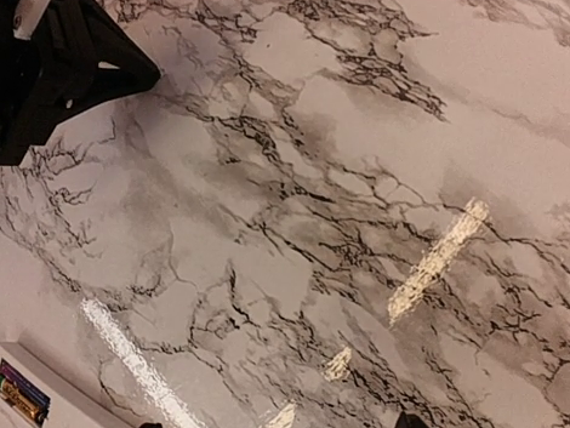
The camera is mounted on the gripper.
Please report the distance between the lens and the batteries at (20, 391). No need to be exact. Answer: ~19 cm
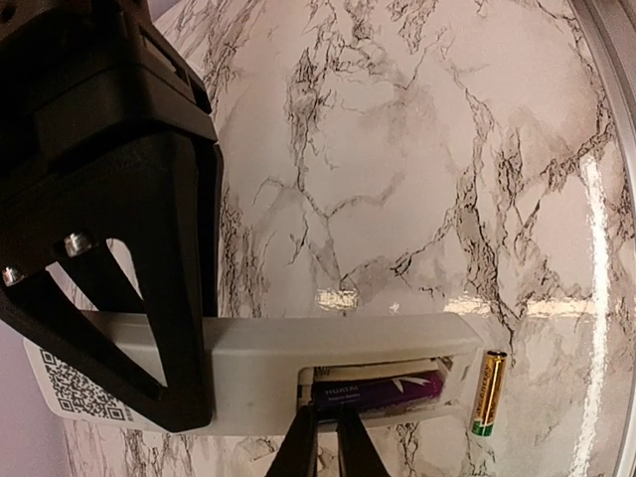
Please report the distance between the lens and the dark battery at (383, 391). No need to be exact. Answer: ~10 cm
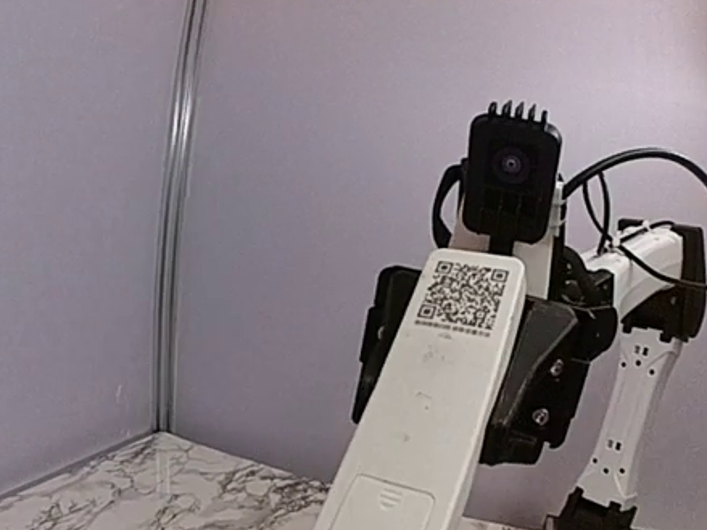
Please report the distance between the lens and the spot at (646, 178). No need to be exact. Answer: ~70 cm
